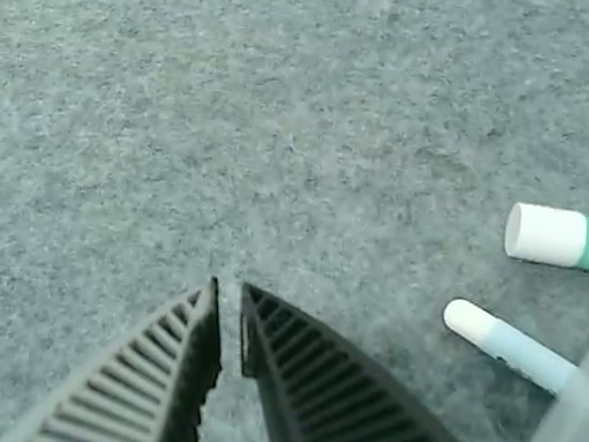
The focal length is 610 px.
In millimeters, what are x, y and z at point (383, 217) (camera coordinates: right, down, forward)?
(33, -1, 227)

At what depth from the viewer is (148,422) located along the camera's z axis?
8.8 cm

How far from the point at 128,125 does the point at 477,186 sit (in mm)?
141

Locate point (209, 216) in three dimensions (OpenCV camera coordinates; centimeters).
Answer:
(-3.2, -0.2, 22.7)

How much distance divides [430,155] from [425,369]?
8.6cm

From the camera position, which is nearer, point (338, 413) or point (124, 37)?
point (338, 413)

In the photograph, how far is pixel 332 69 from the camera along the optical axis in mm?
264

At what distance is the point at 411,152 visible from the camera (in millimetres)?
241

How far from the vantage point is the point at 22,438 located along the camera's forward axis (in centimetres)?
8.4

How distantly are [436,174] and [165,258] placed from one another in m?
0.108

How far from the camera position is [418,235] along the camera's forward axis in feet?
0.732

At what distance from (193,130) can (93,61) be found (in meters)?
0.061

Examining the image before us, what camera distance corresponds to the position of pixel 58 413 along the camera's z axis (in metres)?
0.089

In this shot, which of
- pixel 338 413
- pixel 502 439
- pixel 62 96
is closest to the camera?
pixel 338 413

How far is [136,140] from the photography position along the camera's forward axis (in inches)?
9.51

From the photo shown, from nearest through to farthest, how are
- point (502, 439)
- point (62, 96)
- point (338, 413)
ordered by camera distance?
point (338, 413) → point (502, 439) → point (62, 96)

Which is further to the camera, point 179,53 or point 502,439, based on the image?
point 179,53

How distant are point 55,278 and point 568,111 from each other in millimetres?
212

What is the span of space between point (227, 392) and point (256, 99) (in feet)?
0.403

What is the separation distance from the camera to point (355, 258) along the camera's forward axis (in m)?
0.219

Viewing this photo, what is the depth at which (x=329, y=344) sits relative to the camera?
10.8 cm

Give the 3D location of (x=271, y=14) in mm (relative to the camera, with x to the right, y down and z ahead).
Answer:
(-11, -97, 282)

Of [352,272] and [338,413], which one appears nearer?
[338,413]
